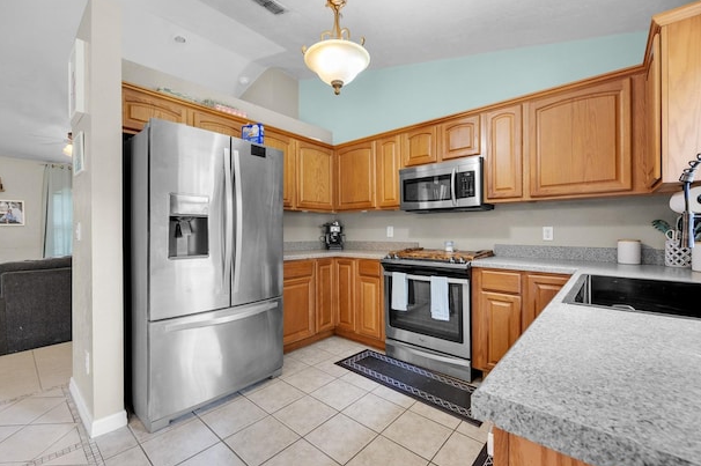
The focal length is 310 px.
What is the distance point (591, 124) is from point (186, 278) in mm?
3013

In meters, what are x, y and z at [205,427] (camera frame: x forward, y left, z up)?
(1.94, 0.91, -1.21)

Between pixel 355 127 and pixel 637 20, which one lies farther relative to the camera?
pixel 355 127

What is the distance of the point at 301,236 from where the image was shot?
3.90 m

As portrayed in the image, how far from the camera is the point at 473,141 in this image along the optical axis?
2.81 m

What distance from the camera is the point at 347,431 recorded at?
1.89 metres

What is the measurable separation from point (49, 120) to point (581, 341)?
6550 mm

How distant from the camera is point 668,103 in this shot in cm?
169

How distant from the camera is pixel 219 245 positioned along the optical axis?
214 cm

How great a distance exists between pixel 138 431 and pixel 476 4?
3.64 meters

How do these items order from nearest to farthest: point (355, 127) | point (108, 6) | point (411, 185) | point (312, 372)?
point (108, 6), point (312, 372), point (411, 185), point (355, 127)

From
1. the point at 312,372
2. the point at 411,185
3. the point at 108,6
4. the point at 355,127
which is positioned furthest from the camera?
the point at 355,127

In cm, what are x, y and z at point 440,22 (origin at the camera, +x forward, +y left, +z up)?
(259, -73, 173)

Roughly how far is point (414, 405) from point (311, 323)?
1384mm

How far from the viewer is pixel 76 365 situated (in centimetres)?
222

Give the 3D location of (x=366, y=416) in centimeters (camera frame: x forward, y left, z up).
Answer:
(205, -10, -121)

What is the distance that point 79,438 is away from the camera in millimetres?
1817

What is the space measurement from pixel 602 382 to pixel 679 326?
538mm

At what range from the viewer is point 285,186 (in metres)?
3.35

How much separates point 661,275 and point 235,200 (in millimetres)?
2620

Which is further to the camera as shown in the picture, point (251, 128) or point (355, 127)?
point (355, 127)

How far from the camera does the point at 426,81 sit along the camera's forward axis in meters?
3.38

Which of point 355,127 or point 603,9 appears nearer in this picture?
point 603,9
